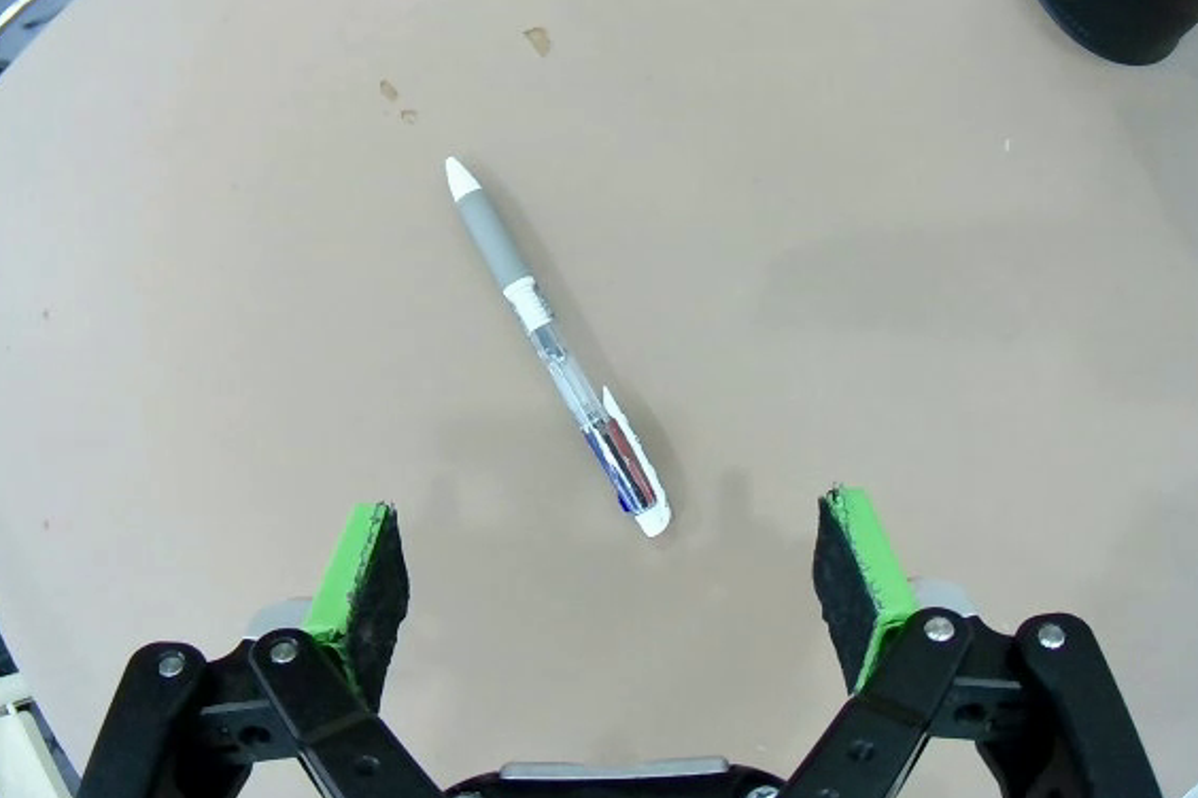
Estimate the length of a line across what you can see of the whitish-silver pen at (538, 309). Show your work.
True size ≈ 13.9 cm
Edges: (454, 157), (661, 530)
Size in pixels = √((661 - 454)² + (530 - 157)²) = 427 px
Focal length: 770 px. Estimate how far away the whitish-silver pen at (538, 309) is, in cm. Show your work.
Distance = focal length · true size / size in pixels = 770 · 13.9 / 427 = 25.1 cm
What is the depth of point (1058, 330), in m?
0.225
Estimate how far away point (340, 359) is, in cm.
25.9
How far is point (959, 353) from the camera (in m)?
0.230
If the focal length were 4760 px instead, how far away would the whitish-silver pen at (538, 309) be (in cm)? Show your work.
Distance = focal length · true size / size in pixels = 4760 · 13.9 / 427 = 155.0 cm
